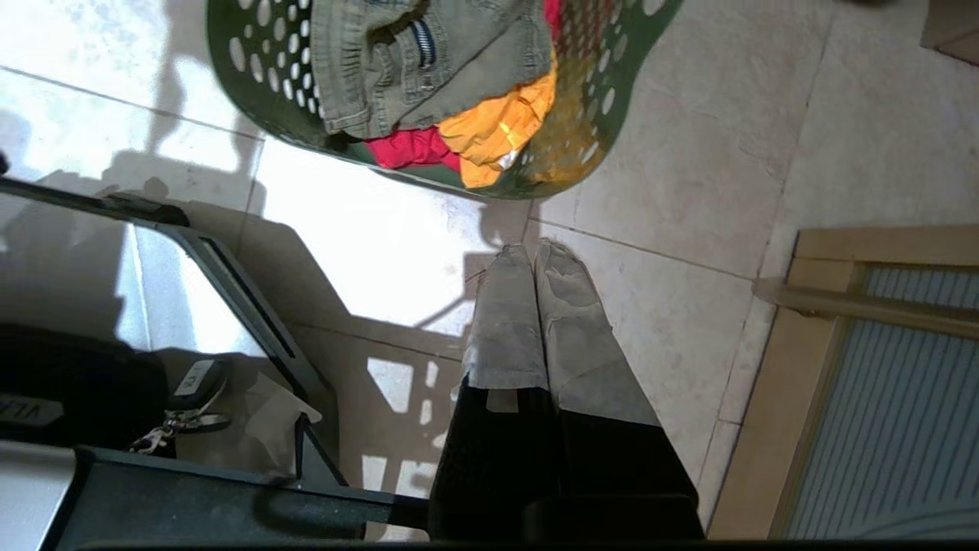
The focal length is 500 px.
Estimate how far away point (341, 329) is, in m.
0.621
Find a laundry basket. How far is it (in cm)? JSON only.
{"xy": [609, 31], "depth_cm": 39.0}
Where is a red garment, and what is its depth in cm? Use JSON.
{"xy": [409, 148], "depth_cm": 56.3}
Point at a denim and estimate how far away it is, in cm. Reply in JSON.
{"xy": [385, 94], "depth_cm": 51.2}
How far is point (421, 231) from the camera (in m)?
0.622
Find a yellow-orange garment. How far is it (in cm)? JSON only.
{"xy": [487, 132], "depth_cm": 53.5}
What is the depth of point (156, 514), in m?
0.209
